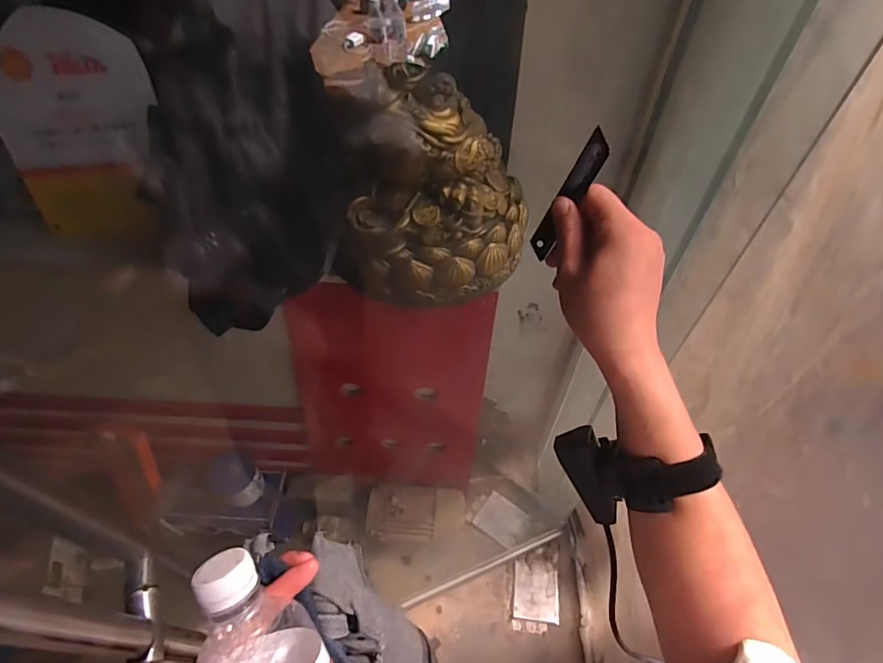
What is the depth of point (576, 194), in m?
0.35
